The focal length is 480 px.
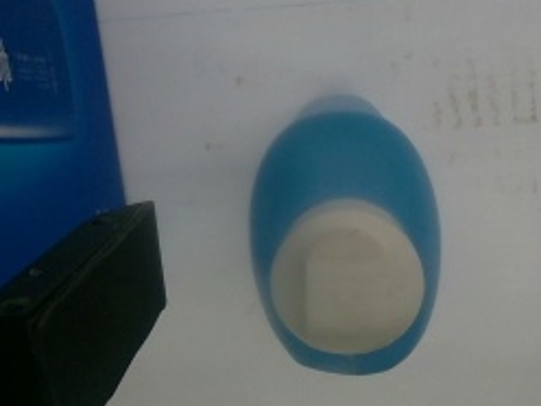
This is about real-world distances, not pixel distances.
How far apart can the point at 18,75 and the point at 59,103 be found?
30 mm

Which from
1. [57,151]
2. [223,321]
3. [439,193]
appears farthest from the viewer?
[223,321]

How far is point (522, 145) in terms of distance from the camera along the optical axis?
0.278 m

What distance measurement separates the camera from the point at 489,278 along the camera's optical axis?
0.980 feet

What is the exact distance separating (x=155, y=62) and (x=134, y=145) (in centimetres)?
5.3

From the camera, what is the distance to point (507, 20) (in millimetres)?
264

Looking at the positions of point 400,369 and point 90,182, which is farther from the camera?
point 400,369

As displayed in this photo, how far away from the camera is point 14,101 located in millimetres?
200

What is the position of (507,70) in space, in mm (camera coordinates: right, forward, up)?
(143, 270, 80)

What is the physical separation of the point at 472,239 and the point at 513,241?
0.027 m

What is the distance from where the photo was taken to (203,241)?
1.036 feet

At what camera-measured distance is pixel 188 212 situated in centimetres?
31.3

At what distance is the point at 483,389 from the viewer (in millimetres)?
315

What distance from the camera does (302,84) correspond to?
0.286m

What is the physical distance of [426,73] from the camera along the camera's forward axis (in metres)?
0.276

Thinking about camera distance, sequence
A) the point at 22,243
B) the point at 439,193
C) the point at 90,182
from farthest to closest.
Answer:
the point at 439,193 > the point at 90,182 > the point at 22,243

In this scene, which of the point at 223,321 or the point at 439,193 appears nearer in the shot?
the point at 439,193

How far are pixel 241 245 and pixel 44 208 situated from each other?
128 mm

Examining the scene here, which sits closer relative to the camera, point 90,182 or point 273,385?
point 90,182

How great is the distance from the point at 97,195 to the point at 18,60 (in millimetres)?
82

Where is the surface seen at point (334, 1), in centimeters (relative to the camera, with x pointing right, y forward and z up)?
(3.8, 27.3, 11.9)

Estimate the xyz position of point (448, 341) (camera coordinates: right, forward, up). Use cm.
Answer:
(12.1, 31.1, -9.4)

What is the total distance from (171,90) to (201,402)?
0.214 meters
